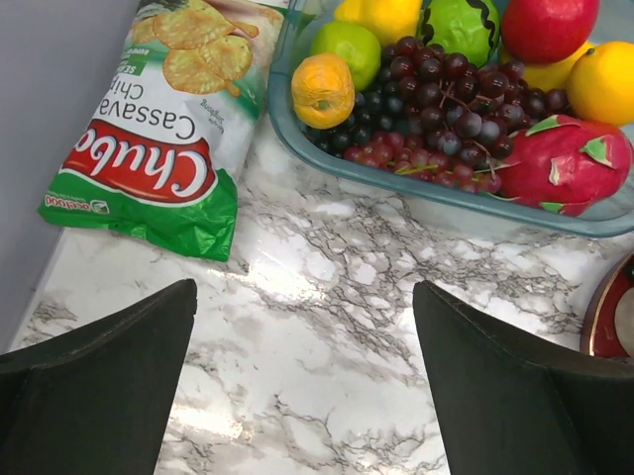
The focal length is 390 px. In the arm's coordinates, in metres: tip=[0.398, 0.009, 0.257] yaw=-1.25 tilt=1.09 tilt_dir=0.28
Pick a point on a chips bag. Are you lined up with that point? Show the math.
Chips bag: at (151, 172)
Spot straight below the gripper: (295, 311)
Gap right in the picture: about -0.117 m
Gap up in the picture: about 0.105 m
Picture right, in the arm's axes = (cos(yaw), sin(yaw)) = (cos(-1.25), sin(-1.25)) = (0.315, -0.949)
Picture up, in the arm's axes = (-sin(yaw), cos(yaw)) = (0.949, 0.315)
Move = gap right * picture right + gap up * picture up = -0.117 * (0.315, -0.949) + 0.105 * (0.949, 0.315) = (0.063, 0.144) m
Target = tip + move = (0.398, 0.009) + (0.063, 0.144) = (0.461, 0.153) m
Length of the move = sqrt(0.063^2 + 0.144^2) = 0.157 m
Lined up (within 0.02 m)? 0.157 >= 0.02, so no
